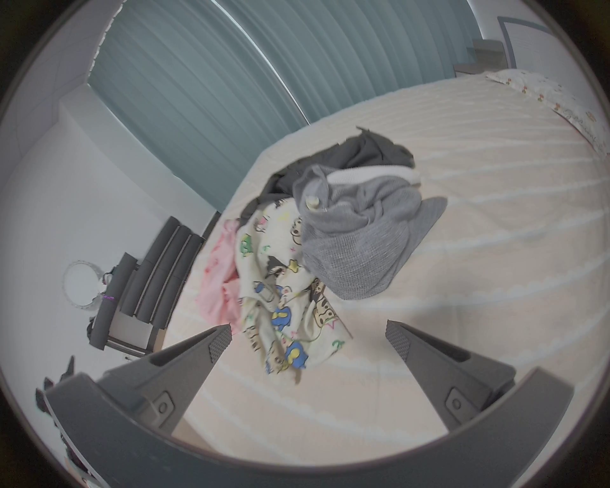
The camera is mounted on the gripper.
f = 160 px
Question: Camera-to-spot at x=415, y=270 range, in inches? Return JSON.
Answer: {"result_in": 7.4}

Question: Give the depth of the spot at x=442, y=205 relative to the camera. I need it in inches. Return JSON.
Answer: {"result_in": 7.8}

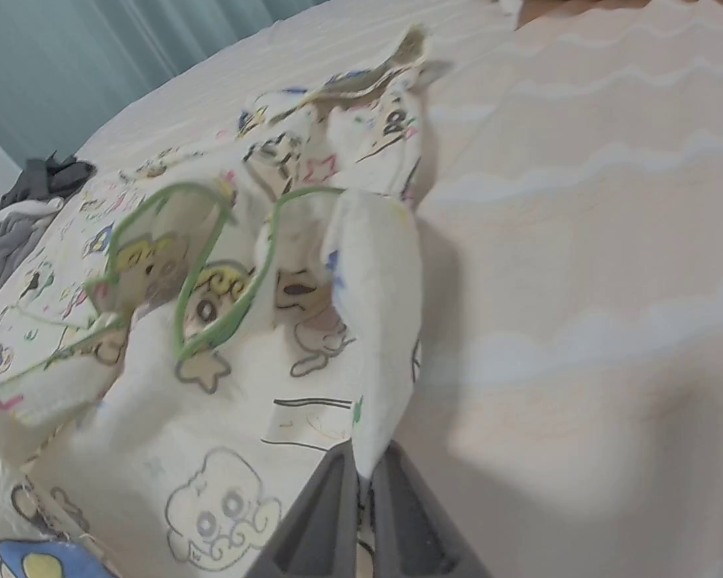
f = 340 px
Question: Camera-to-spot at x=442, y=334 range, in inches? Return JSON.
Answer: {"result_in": 4.3}

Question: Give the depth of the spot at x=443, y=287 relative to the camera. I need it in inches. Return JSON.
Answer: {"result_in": 4.7}

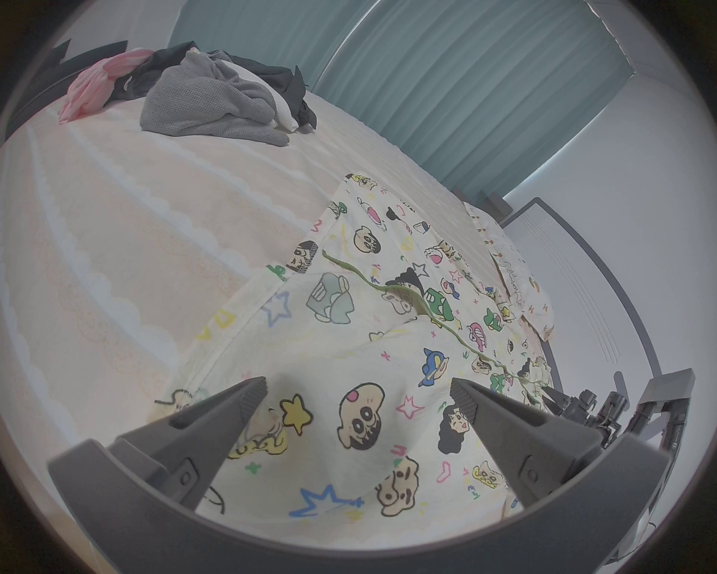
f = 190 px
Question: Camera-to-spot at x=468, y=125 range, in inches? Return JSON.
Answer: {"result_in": 37.9}

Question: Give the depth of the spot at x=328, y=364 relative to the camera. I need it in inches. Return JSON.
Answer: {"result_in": 4.9}

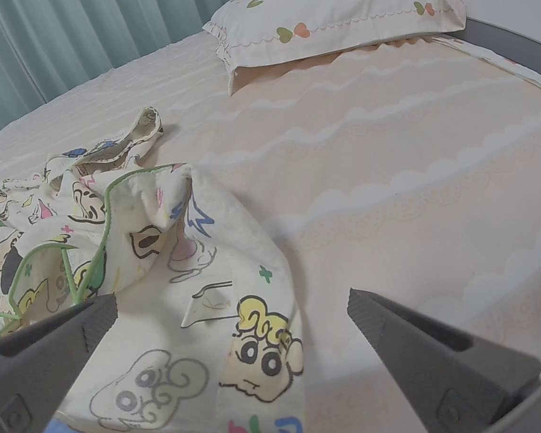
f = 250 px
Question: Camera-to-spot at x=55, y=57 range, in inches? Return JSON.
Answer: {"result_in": 35.0}

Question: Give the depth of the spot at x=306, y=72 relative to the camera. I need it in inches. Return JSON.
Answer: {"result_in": 10.7}

